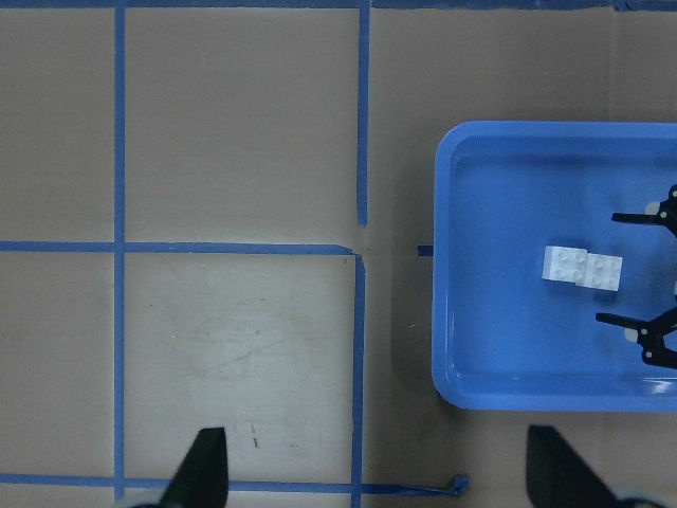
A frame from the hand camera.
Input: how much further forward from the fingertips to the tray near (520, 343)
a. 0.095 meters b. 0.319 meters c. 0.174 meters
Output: b
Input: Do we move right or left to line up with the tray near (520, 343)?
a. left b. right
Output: b
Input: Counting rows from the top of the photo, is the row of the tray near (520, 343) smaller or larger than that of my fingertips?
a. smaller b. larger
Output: a
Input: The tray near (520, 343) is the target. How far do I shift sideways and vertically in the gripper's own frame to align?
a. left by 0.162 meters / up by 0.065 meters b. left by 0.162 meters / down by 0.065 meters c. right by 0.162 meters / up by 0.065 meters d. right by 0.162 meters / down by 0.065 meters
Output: d
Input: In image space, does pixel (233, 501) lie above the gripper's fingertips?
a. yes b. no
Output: b
